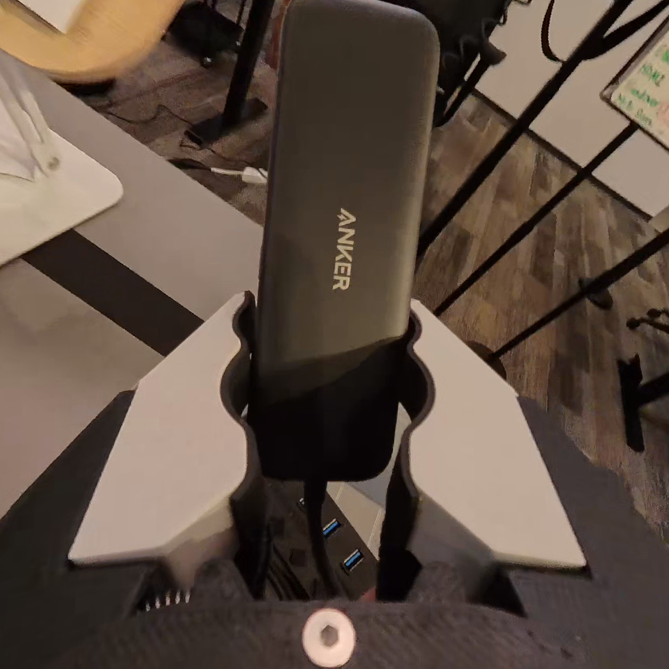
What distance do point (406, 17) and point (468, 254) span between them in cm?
227.9

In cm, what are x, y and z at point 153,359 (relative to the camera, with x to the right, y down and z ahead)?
(-13.2, 2.0, 31.1)

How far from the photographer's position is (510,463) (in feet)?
0.251

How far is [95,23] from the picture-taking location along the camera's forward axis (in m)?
0.201

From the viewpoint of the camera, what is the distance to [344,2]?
102 millimetres

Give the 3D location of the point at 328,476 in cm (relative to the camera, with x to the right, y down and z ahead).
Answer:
(-0.2, 3.8, 11.2)

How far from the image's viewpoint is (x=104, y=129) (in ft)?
1.393

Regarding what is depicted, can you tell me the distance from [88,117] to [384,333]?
0.457 meters

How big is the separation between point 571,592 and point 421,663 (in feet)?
0.083

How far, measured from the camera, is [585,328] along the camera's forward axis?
2359mm

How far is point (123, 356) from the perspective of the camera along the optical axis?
30.2 cm

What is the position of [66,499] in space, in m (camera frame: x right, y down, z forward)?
(-0.043, 0.027, 0.068)

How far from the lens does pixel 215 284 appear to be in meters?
0.376

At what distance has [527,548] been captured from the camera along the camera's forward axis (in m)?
0.063

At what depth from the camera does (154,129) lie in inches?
67.37
